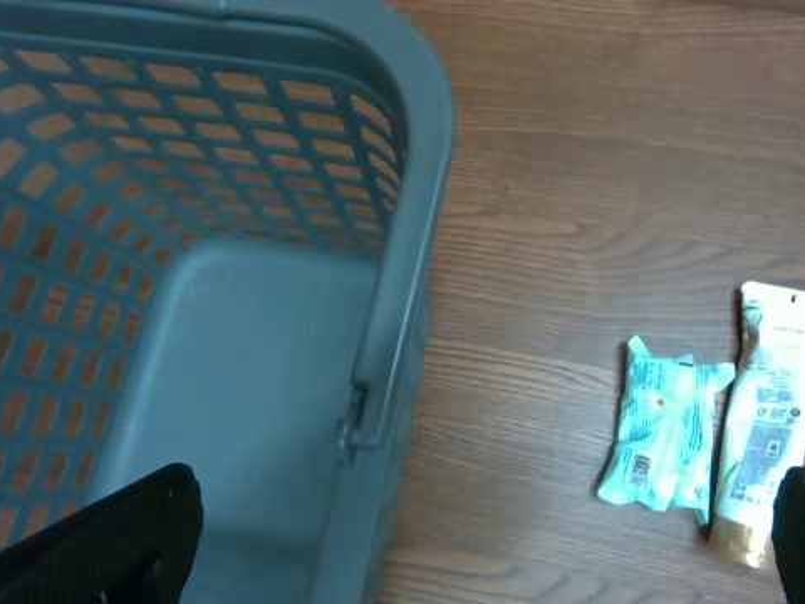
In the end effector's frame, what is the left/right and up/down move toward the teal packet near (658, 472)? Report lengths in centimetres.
Right: 13.0 centimetres; down: 21.3 centimetres.
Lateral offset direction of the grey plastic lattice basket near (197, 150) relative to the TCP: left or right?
Left.
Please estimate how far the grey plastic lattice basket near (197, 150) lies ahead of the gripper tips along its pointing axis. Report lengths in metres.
0.266 metres.
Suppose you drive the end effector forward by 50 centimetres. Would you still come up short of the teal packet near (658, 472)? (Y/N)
N.
